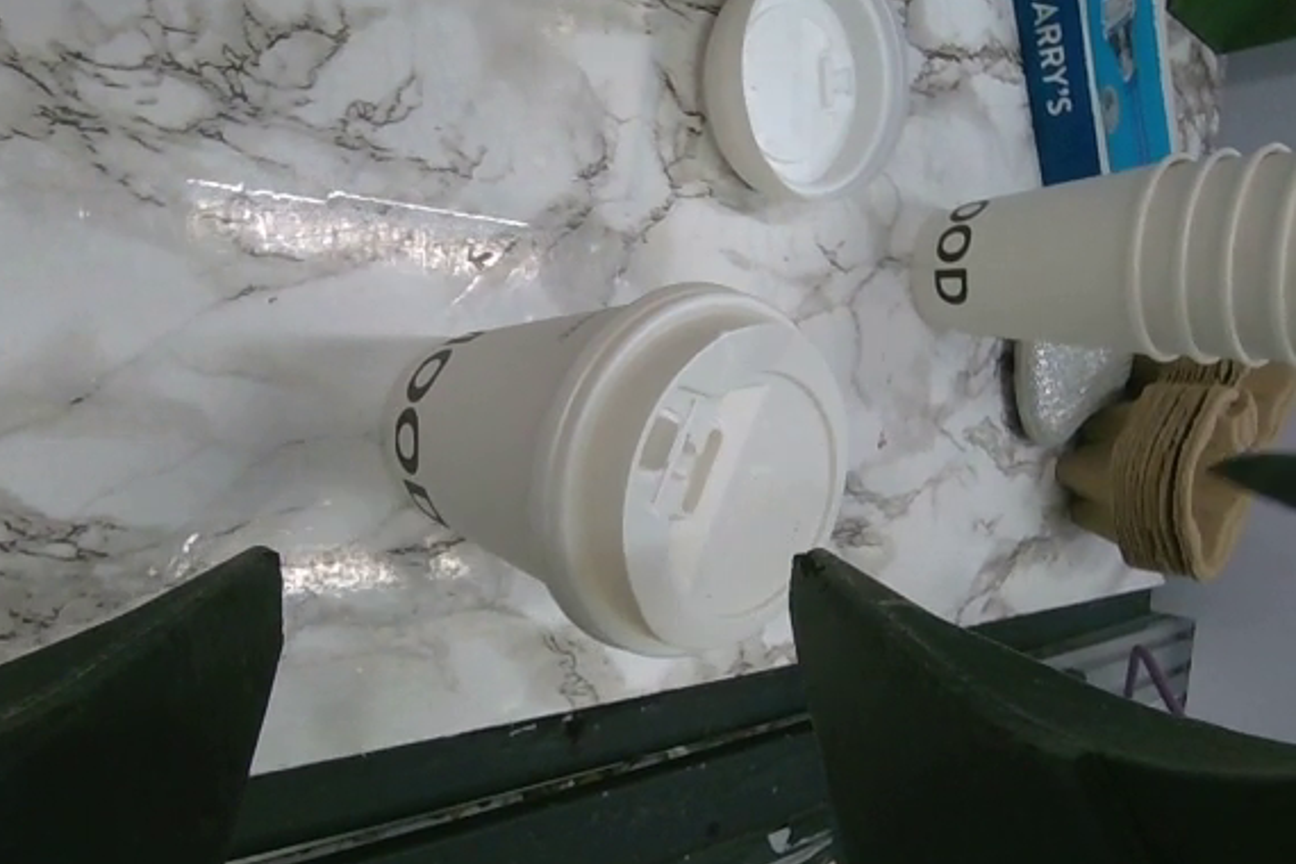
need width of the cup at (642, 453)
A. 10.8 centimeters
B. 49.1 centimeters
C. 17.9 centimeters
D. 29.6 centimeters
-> A
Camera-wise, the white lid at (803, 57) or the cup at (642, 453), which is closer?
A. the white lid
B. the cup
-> B
